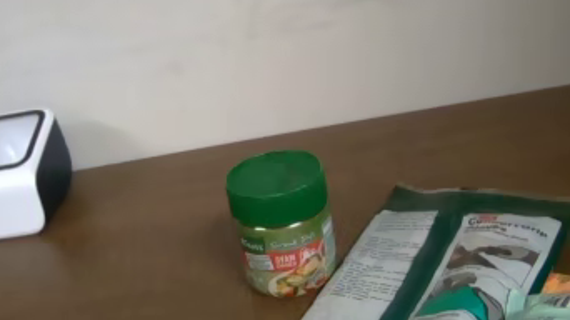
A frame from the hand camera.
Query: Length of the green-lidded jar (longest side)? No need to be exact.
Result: 0.10 m.
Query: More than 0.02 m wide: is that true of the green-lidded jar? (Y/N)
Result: Y.
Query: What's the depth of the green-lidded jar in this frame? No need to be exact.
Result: 0.35 m.
